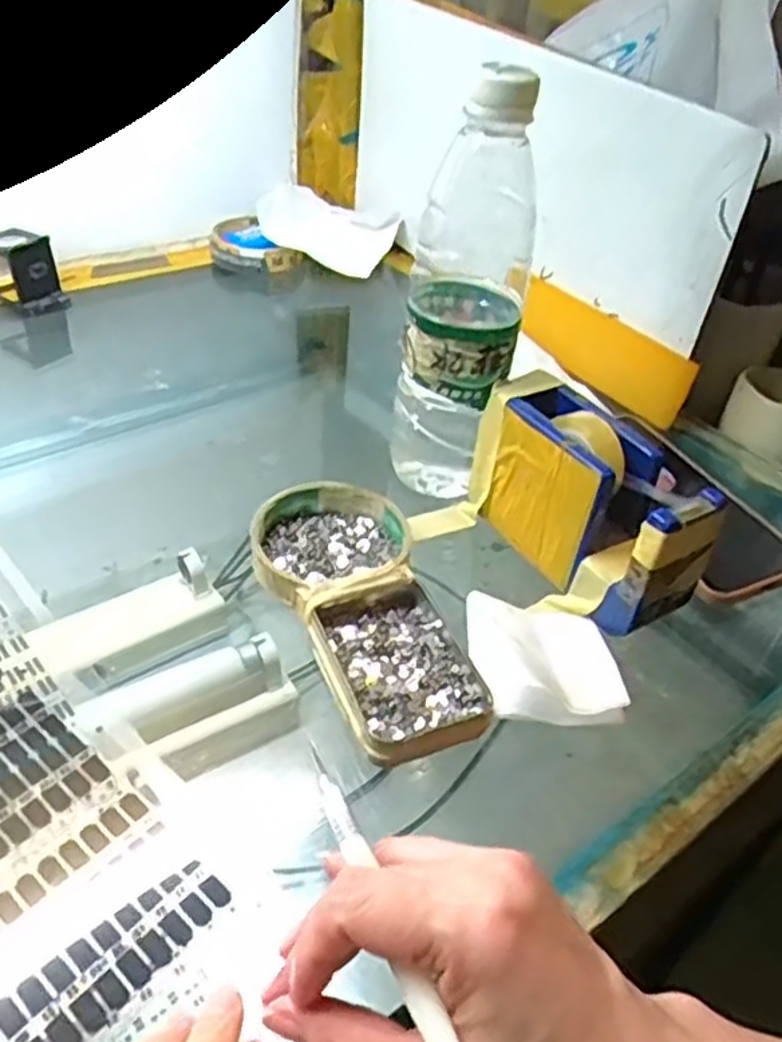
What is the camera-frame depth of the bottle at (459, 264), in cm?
43.0
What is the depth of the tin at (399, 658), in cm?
36.8
